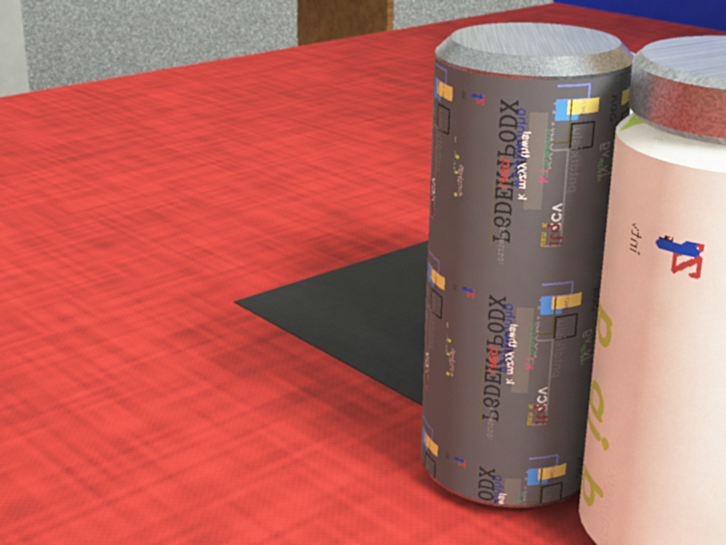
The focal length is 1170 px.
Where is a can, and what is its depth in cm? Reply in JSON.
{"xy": [516, 256], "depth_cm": 30.8}
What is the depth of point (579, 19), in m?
1.073
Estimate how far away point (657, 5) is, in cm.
108.5
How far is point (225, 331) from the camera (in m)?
0.454
